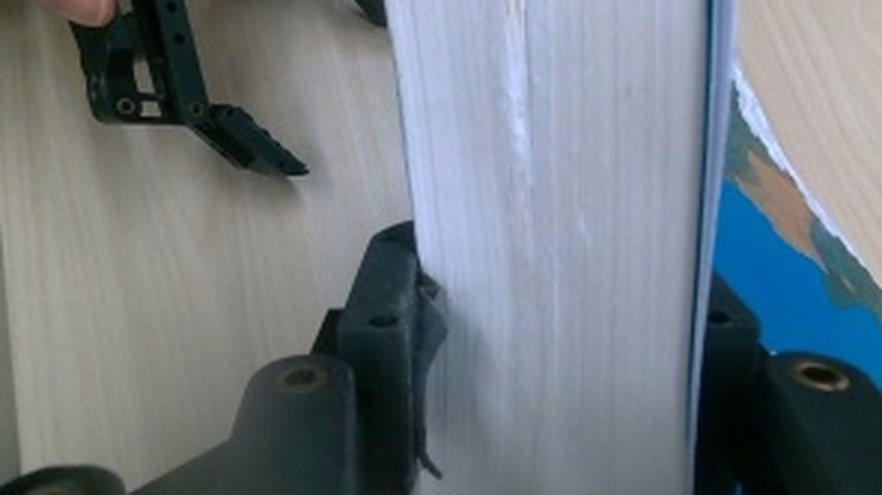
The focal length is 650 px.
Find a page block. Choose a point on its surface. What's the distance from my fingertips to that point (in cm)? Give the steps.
Where the fingertips would meet: at (517, 272), depth ≈ 11.2 cm
Page block: at (552, 177), depth ≈ 8.1 cm
Forward = object depth - fingertip depth = 8.1 - 11.2 = -3.1 cm
Right of the fingertips ≈ 0.2 cm
Down from the fingertips ≈ -1.4 cm
Total distance = sqrt(forward^2 + right^2 + down^2) = sqrt((-3.1)^2 + 0.2^2 + (-1.4)^2) = 3.4 cm
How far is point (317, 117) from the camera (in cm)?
27.7
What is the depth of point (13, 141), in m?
0.254
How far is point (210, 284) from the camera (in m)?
0.247
